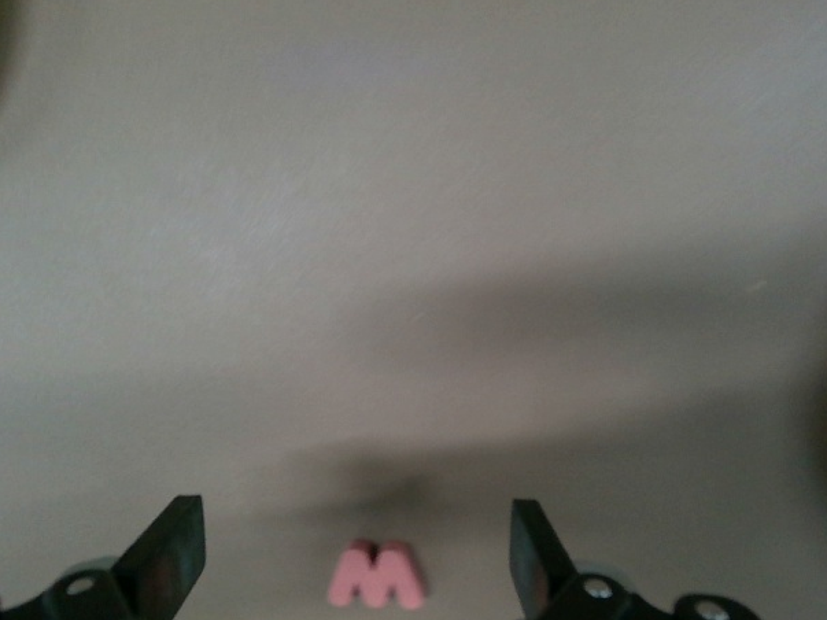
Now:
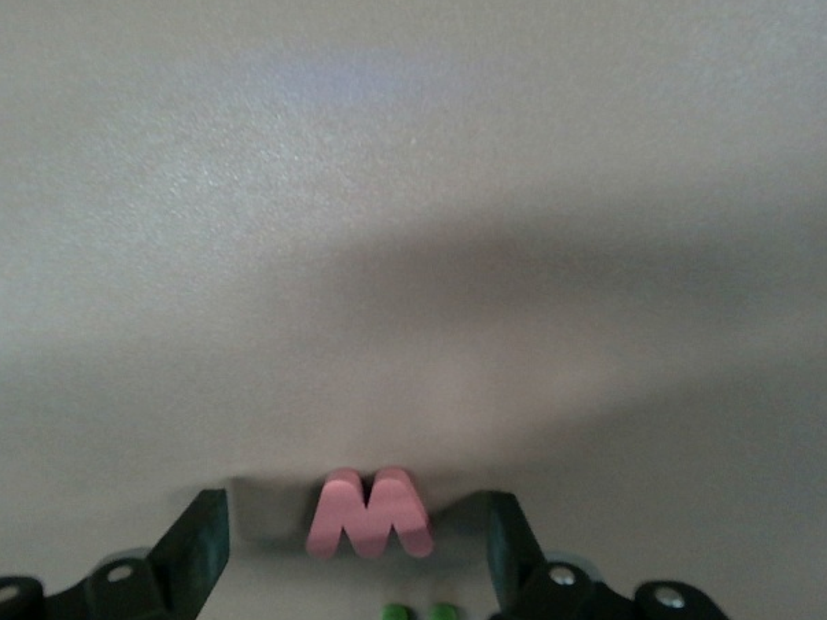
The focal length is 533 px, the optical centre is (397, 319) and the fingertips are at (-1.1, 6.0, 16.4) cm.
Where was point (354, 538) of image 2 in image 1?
[363, 592]
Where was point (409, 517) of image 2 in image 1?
[407, 578]
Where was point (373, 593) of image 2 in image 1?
out of view
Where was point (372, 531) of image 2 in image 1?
[377, 588]
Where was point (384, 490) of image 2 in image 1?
[388, 558]
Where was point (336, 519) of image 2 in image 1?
[350, 578]
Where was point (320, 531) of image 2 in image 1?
[336, 587]
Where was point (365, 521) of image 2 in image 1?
[372, 580]
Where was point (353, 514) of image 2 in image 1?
[363, 574]
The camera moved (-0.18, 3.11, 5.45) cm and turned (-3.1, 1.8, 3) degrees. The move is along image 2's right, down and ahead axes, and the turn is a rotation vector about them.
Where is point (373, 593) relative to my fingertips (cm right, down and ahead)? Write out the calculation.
In image 1: out of view, so can't triangulate
Depth by eye ~ 16.0 cm
Right of the camera = (x - centre x) * depth / focal length = (373 - 397) * 16.0 / 533 = -0.7 cm
Down from the camera = (y - centre y) * depth / focal length = (593 - 319) * 16.0 / 533 = 8.2 cm
Offset = (right, down, depth) - fingertips = (-0.7, 8.2, 16.0) - (-1.1, 6.0, 16.4) = (0.4, 2.2, -0.4) cm
Between the fingers? no
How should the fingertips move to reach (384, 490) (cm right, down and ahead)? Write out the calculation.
In image 1: (388, 558)
Lens distortion: small
Corrected for the turn = (388, 558) rotated by (3.1, -1.8, -3) degrees = (383, 525)
Parallax in y = 525 - 490 = 35 px
Pixels from centre = 525 - 319 = 206 px
Depth = (focal length * move down - pixels from centre * move ahead) / parallax = (533 * 3.11 - 206 * 5.45) / 35 = (1657.63 - 1122.7) / 35 = 534.93 / 35 = 15.3 cm
Right of the camera = (x - centre x) * depth / focal length = (384 - 397) * 15.3 / 533 = -0.4 cm
Down from the camera = (y - centre y) * depth / focal length = (490 - 319) * 15.3 / 533 = 4.9 cm
Offset = (right, down, depth) - fingertips = (-0.4, 4.9, 15.3) - (-1.1, 6.0, 16.4) = (0.7, -1.1, -1.1) cm
Between the fingers? maybe
